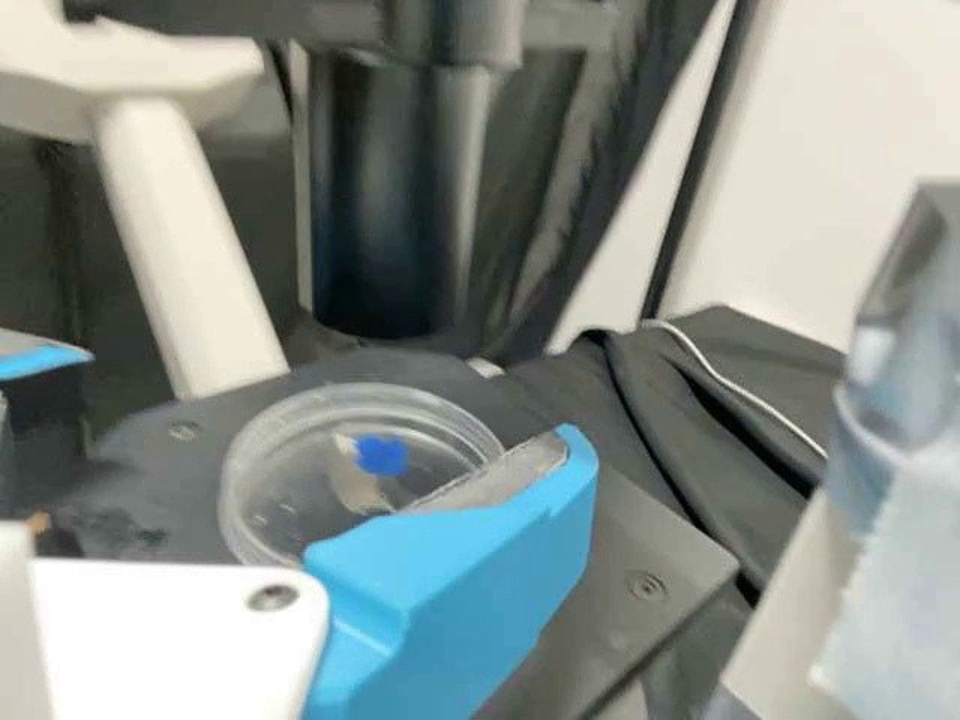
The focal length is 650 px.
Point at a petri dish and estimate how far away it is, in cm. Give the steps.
Pixel: (294, 468)
Endpoints: (219, 520), (444, 400)
Size in the image = sqrt((444 - 219)^2 + (520 - 400)^2) = 255 px
Real size ≈ 9.4 cm
Distance = focal length * real size / size in the image = 650 * 9.4 / 255 = 24.0 cm
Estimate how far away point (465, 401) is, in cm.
29.7
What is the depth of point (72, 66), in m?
0.294
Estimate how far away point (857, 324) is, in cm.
9.1
